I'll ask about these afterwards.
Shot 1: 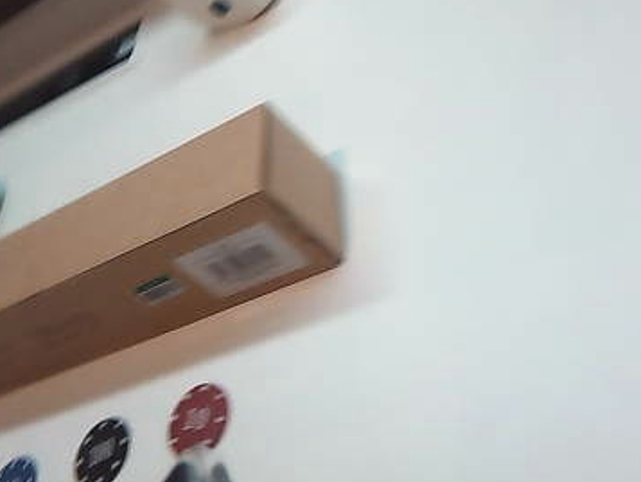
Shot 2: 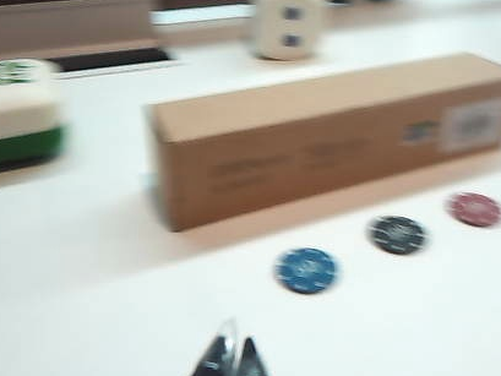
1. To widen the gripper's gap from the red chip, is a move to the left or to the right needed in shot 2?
Left
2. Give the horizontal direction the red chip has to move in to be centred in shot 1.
Right
